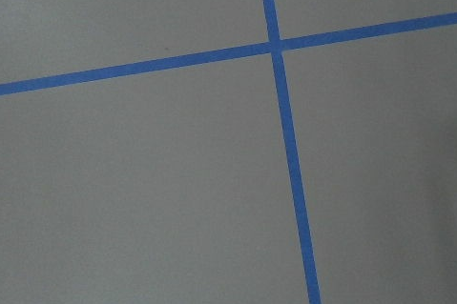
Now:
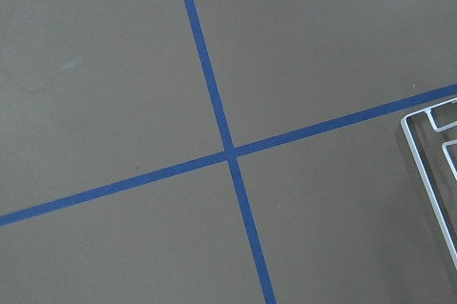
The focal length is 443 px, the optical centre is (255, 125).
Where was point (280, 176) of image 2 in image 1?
[329, 78]
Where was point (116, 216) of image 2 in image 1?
[138, 101]
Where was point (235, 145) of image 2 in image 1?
[282, 37]
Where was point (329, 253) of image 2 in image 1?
[373, 170]
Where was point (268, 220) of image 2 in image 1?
[309, 125]
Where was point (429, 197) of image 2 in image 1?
out of view
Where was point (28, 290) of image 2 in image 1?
[31, 169]
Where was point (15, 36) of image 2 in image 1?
out of view
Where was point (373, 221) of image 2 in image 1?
[427, 140]
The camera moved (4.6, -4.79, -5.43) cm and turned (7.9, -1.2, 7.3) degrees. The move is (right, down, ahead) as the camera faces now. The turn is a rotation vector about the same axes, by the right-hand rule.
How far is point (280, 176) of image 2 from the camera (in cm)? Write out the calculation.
Same point in image 1: (329, 78)
Lens distortion: small
Corrected for the turn = (329, 78) rotated by (-7.9, 1.2, -7.3) degrees = (335, 129)
Shift in x = 335 - 280 = 55 px
Pixels from centre = 335 - 255 = 80 px
Depth = (focal length × move right - pixels from centre × move ahead) / shift = (443 × 4.6 - 80 × (-5.43)) / 55 = (2037.8 - (-434.4)) / 55 = 2472.2 / 55 = 44.9 cm
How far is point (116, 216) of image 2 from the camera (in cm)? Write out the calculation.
Same point in image 1: (138, 101)
Lens distortion: small
Corrected for the turn = (138, 101) rotated by (-7.9, 1.2, -7.3) degrees = (149, 176)
Shift in y = 176 - 216 = -40 px
Pixels from centre = 176 - 125 = 51 px
Depth = (focal length × move down - pixels from centre × move ahead) / shift = (443 × (-4.79) - 51 × (-5.43)) / (-40) = (-2121.97 - (-276.93)) / (-40) = -1845.04 / (-40) = 46.1 cm
